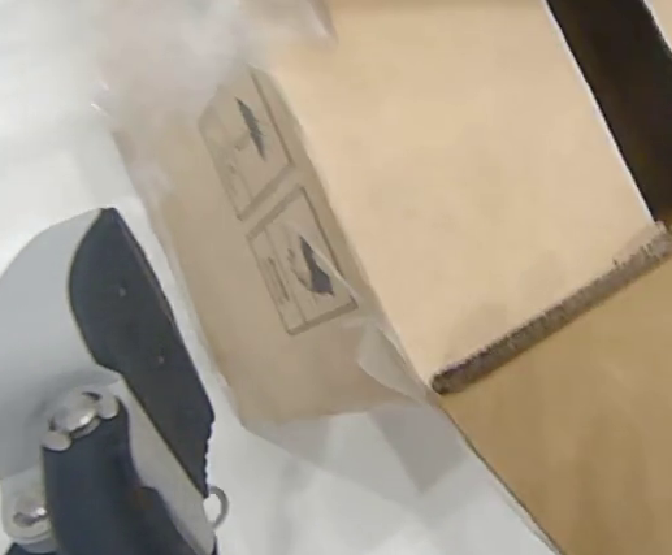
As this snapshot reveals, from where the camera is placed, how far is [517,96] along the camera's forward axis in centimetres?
18.3

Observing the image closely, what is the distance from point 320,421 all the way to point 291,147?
0.179 metres

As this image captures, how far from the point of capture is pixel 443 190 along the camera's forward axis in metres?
0.166

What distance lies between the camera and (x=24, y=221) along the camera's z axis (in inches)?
10.89

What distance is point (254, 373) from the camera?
0.249m

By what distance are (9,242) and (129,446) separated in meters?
0.221

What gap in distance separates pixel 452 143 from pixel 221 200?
8.1cm

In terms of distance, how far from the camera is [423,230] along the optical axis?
0.161 meters

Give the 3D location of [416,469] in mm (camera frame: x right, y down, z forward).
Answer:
(41, 97, 318)

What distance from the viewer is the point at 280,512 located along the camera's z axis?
289 mm

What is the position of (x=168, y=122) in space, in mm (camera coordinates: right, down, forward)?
(-59, -55, 226)

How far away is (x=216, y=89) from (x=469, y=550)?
0.260 metres

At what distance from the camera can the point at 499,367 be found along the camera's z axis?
15.8cm

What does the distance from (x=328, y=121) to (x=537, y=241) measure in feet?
0.228

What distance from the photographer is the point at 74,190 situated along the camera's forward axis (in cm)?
28.7

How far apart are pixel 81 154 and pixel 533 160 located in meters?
0.206

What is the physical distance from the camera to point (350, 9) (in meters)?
0.165

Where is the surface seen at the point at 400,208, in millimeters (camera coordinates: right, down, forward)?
(17, -18, 159)
